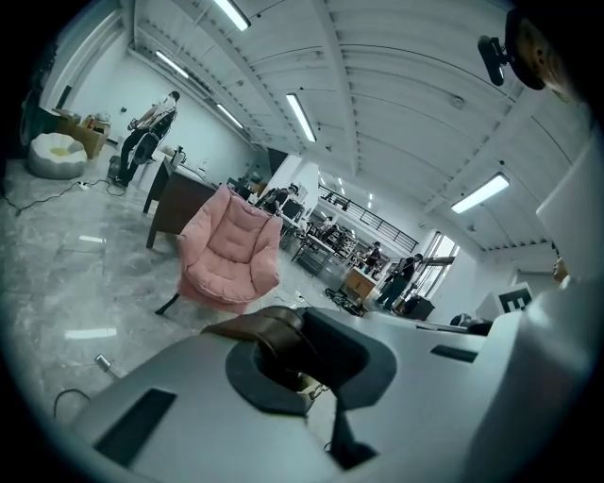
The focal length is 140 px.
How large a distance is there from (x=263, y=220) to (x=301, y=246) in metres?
2.329

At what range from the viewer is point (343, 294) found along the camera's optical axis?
286.8cm

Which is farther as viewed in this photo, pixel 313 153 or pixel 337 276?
pixel 313 153

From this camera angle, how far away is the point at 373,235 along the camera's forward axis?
4.925 m

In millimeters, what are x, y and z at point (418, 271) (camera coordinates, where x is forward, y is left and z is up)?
(5219, -5184, -1386)

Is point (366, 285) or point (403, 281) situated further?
point (403, 281)

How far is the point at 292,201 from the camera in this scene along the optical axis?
4.156m

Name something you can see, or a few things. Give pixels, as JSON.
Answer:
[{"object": "brown strap", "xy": [269, 331]}]

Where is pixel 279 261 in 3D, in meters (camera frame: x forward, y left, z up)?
(2.842, 0.446, -0.441)

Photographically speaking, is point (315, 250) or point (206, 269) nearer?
point (206, 269)

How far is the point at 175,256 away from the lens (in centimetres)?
111.3

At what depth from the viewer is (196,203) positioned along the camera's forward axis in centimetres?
107.4

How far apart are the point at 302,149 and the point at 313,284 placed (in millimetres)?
3879

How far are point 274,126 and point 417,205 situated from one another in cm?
436.4

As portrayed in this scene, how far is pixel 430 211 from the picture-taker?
2.517 meters

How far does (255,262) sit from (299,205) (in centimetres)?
330.6

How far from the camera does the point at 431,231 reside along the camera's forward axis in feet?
16.003

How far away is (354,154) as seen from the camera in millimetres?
2594
